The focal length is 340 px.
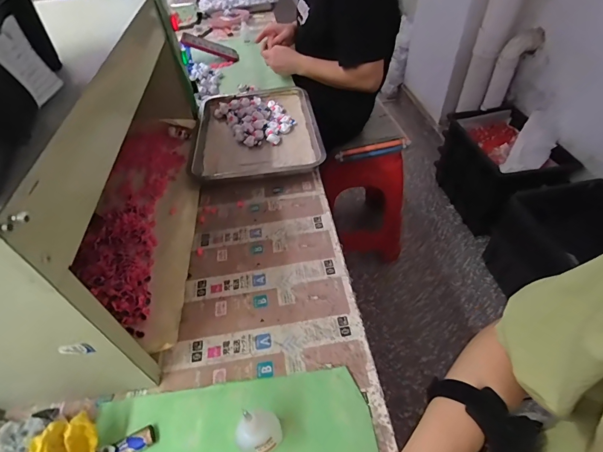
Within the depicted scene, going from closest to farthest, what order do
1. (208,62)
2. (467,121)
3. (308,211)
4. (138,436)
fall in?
(138,436) < (308,211) < (208,62) < (467,121)

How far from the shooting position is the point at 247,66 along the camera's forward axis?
1.085 meters

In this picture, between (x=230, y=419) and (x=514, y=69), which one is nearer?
(x=230, y=419)

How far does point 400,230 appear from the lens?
1.604 m

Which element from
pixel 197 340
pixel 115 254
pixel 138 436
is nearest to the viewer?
pixel 138 436

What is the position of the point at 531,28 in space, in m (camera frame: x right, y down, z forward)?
(0.956, -0.824, 1.422)

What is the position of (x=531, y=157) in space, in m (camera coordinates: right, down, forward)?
(0.901, -0.269, 1.342)

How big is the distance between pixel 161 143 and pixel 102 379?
49.7 cm

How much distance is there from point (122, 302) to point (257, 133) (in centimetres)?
45.6

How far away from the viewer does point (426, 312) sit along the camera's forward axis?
130.9 cm

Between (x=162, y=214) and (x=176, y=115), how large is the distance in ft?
0.905

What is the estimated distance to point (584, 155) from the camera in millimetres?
1368

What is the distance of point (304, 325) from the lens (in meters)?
0.450

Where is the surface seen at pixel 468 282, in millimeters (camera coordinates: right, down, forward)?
(679, 230, 1387)

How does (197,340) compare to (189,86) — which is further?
(189,86)

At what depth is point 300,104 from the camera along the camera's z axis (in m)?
0.862

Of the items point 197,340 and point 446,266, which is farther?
point 446,266

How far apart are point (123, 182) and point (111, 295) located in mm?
283

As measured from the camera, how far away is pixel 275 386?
400mm

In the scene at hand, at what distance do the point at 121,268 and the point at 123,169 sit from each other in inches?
10.29

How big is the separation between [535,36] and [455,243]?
91.5 cm

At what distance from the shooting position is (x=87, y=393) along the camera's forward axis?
412 millimetres

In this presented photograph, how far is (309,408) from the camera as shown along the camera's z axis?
376mm
